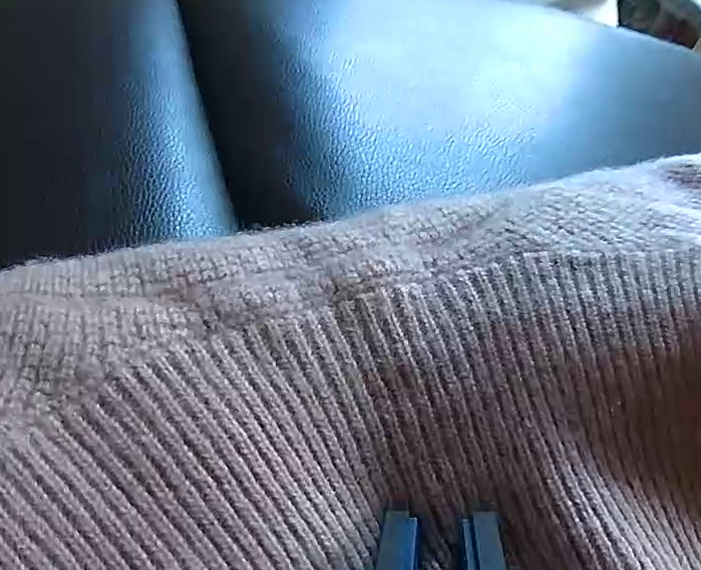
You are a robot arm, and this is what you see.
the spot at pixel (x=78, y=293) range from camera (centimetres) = 12.1
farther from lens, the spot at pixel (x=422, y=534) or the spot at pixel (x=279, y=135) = spot at pixel (x=279, y=135)
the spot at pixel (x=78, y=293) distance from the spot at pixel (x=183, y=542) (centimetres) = 5.6
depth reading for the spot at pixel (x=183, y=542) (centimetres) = 9.5
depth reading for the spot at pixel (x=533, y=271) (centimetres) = 13.7
